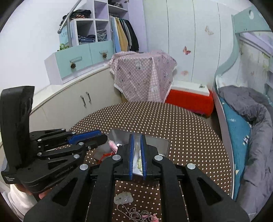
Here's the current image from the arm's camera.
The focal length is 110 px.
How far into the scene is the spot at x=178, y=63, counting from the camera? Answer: Looking through the camera, the spot at x=178, y=63 is about 1370 mm away.
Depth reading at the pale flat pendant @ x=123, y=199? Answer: The pale flat pendant @ x=123, y=199 has a depth from the camera of 161 mm.
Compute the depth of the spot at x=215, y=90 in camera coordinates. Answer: The spot at x=215, y=90 lies at roughly 1158 mm from the camera.
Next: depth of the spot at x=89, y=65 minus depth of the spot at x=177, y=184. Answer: The depth of the spot at x=89, y=65 exceeds that of the spot at x=177, y=184 by 831 mm.
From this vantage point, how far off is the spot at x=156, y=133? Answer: In this image, the depth of the spot at x=156, y=133 is roughly 314 mm.
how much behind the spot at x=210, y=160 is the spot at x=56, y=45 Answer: The spot at x=56, y=45 is more remote from the camera than the spot at x=210, y=160 by 551 mm.
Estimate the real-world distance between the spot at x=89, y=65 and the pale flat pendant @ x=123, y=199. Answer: The actual distance between the spot at x=89, y=65 and the pale flat pendant @ x=123, y=199 is close to 1045 mm.
